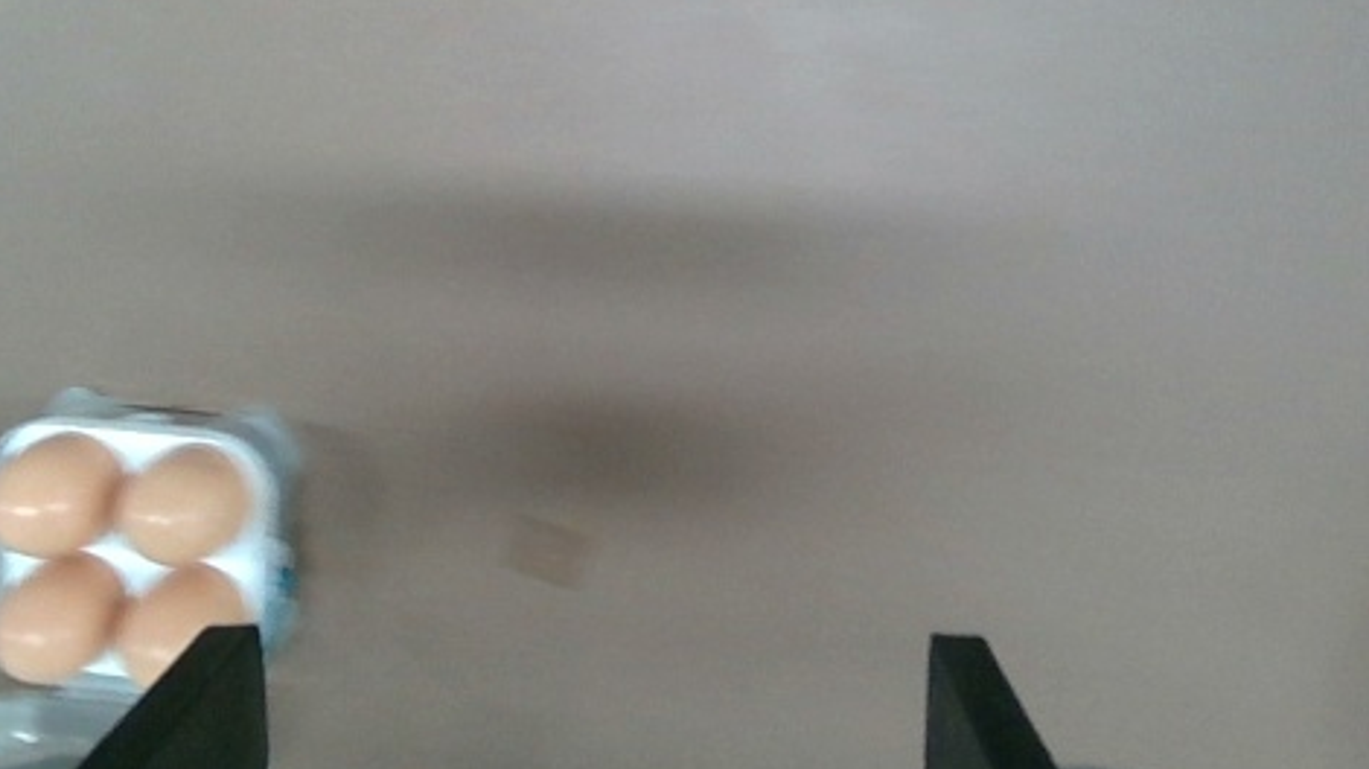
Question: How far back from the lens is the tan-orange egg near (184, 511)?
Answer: 0.390 metres

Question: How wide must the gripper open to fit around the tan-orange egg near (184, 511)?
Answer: 0.042 metres

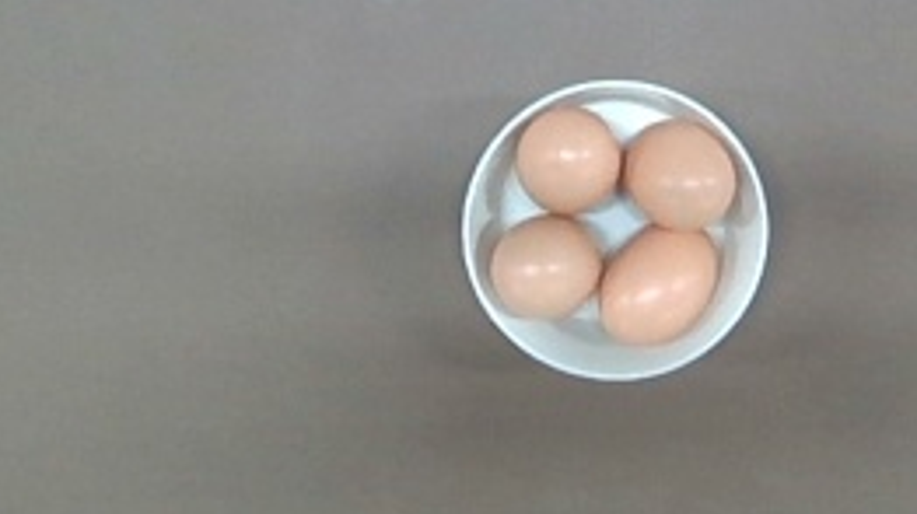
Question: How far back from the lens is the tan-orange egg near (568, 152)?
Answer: 0.525 metres

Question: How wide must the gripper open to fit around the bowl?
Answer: 0.121 metres

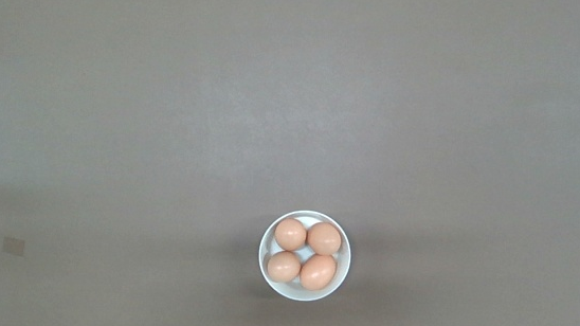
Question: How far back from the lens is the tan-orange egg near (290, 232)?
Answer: 0.528 metres

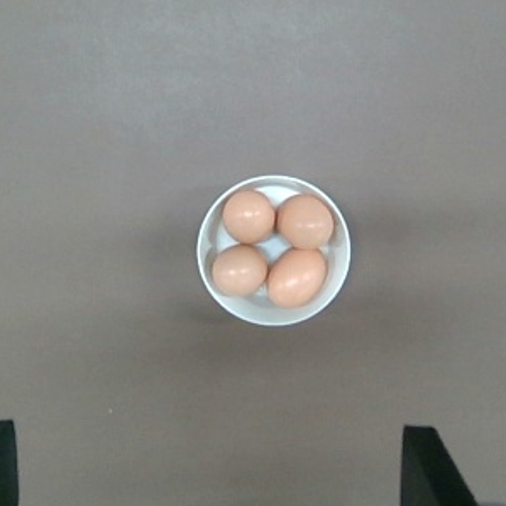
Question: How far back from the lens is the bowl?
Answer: 0.529 metres

